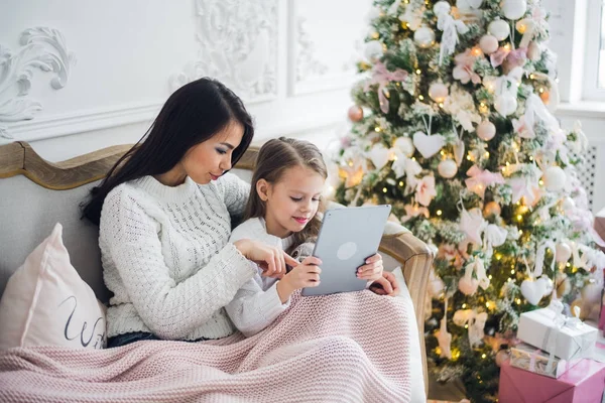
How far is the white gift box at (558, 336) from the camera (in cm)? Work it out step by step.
Opposite edges: (519, 319), (594, 348)
Actual span ≈ 26.3 cm
Span in pixels = √((594 - 519)² + (348 - 319)²) = 80 px
Focal length ≈ 700 px
Depth = focal length · actual span / span in pixels = 700 · 26.3 / 80 = 230.1 cm
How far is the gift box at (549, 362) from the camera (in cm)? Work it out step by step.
Opposite edges: (510, 349), (571, 367)
Actual span ≈ 20.8 cm
Span in pixels = √((571 - 510)² + (367 - 349)²) = 64 px
Depth = focal length · actual span / span in pixels = 700 · 20.8 / 64 = 227.5 cm
